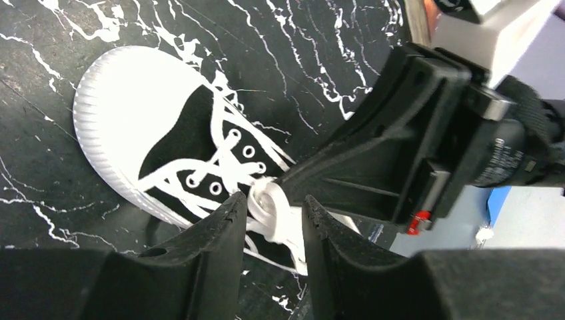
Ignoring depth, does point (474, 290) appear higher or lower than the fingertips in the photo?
Lower.
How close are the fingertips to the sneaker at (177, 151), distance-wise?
7.2 centimeters.
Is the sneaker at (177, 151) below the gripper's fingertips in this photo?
No.
